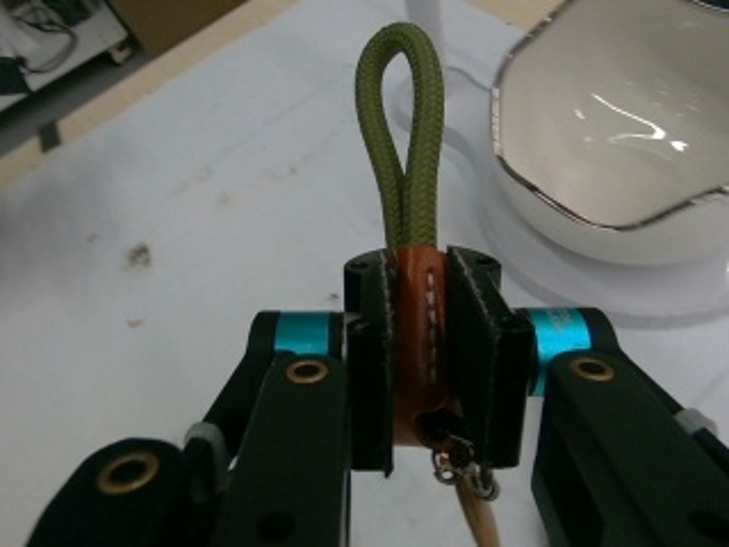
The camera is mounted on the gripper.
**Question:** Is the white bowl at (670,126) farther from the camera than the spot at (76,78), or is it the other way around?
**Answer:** The spot at (76,78)

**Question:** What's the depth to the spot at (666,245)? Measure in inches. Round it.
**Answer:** About 8 in

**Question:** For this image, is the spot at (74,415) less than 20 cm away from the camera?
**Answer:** No

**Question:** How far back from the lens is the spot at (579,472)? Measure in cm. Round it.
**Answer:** About 6 cm

